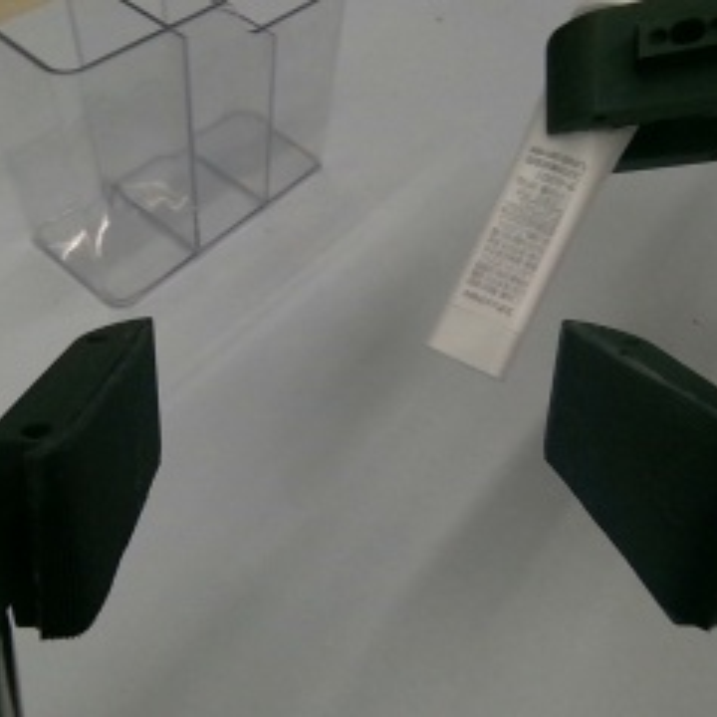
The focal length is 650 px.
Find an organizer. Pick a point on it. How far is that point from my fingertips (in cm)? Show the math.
Where the fingertips would meet: pixel (371, 370), depth ≈ 11.2 cm
Organizer: pixel (156, 97), depth ≈ 20.4 cm
Forward = object depth − fingertip depth = 20.4 − 11.2 = 9.2 cm
Right of the fingertips ≈ -5.9 cm
Down from the fingertips ≈ -8.5 cm
Total distance = √(forward² + right² + down²) = √(9.2² + (-5.9)² + (-8.5)²) = 13.8 cm
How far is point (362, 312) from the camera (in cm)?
26.4
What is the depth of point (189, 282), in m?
0.265
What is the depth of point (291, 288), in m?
0.268
